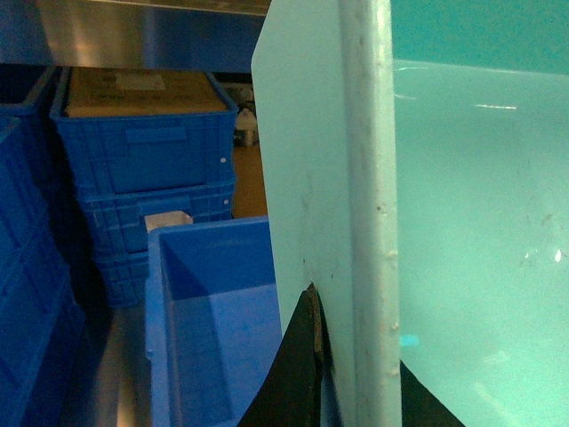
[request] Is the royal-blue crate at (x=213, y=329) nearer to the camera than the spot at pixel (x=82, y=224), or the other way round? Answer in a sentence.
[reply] The royal-blue crate at (x=213, y=329) is in front.
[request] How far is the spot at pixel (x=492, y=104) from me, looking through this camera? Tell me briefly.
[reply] Approximately 7.6in.
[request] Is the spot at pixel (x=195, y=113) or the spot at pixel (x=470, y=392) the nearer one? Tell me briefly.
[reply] Going with the spot at pixel (x=470, y=392).
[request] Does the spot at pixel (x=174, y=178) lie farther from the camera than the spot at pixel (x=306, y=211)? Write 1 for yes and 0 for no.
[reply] 1
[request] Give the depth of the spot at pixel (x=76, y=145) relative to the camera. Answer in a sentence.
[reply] That's 24.1in.
